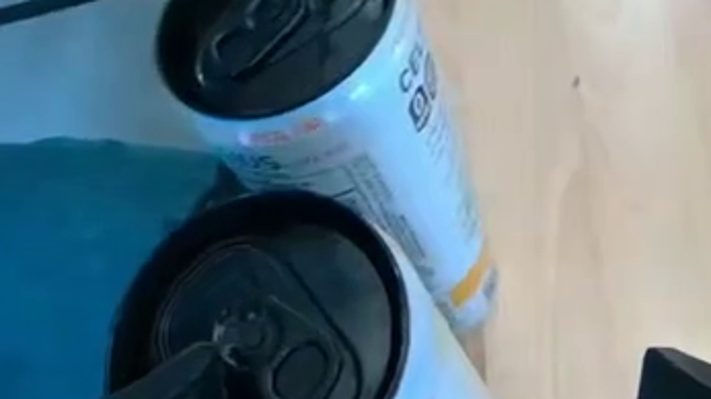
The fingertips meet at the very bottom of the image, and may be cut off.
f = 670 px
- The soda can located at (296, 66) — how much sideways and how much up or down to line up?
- 27 mm to the left, then 49 mm up.
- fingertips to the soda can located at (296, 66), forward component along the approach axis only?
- 34 mm.
